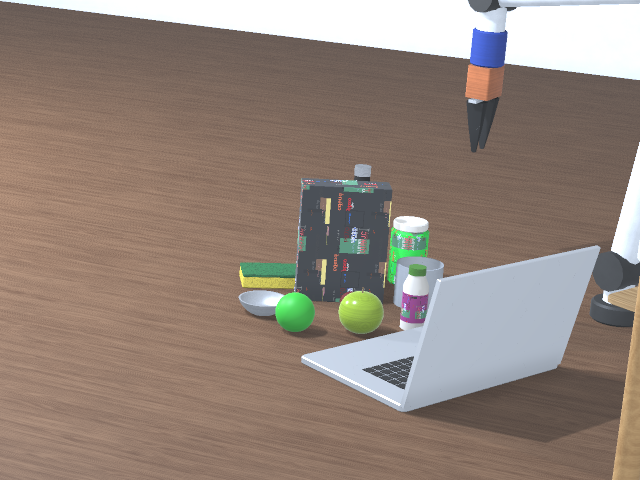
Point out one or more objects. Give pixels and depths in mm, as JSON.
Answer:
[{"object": "laptop", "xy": [470, 334], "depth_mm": 2161}, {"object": "ball", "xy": [295, 312], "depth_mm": 2415}]

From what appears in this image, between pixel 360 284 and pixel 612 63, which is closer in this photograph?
pixel 360 284

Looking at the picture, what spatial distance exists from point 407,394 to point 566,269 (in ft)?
1.08

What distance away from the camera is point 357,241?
8.488ft

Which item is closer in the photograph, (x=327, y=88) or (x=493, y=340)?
(x=493, y=340)

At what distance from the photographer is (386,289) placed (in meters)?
2.71

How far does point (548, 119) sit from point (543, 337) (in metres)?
2.20

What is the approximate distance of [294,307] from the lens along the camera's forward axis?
2417 millimetres

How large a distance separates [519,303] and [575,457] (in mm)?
272

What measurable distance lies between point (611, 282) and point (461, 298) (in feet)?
1.87

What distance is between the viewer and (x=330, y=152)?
3.77 m

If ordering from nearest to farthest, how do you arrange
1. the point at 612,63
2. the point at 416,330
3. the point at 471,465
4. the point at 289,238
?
the point at 471,465, the point at 416,330, the point at 289,238, the point at 612,63

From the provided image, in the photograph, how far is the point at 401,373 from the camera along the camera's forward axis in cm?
226.7

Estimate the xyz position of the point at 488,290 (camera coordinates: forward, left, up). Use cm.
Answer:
(213.4, -24.7, -7.4)

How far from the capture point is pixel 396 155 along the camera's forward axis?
12.446 ft

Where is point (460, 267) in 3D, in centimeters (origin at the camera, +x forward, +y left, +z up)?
(287.4, -27.8, -5.4)

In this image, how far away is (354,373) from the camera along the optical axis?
7.403 feet

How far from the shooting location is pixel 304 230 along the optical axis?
257.6 cm
